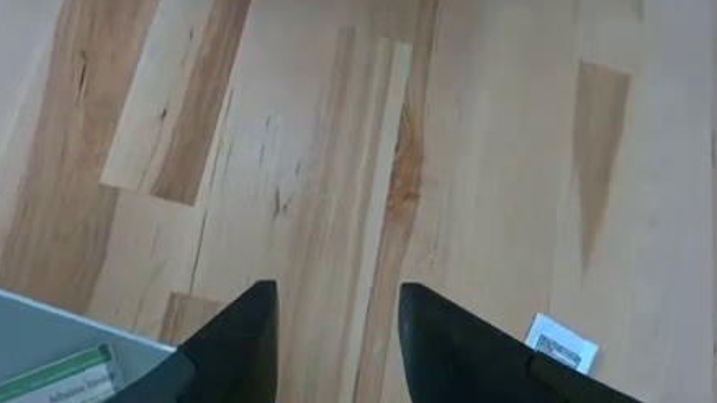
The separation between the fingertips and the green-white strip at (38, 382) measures 6 in.
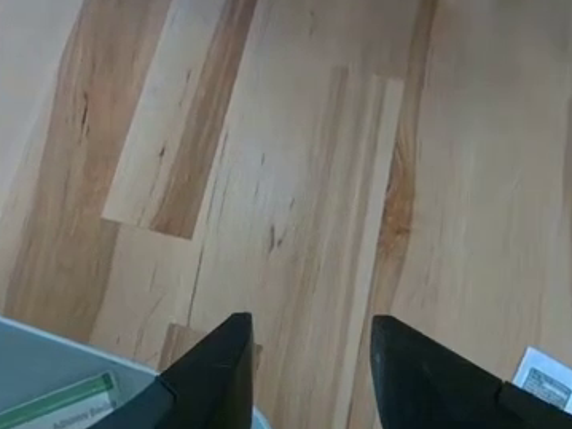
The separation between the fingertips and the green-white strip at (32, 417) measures 6 in.
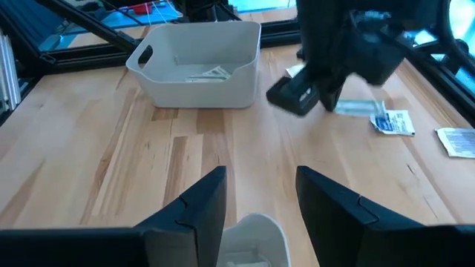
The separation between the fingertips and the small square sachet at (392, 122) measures 12 in.
